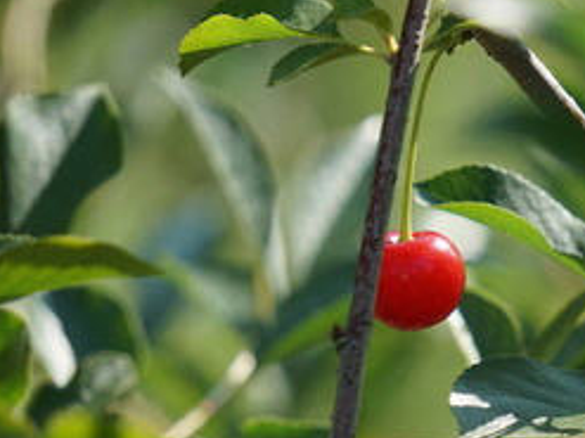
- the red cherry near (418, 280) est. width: 0.020 m
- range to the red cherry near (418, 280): 0.410 m
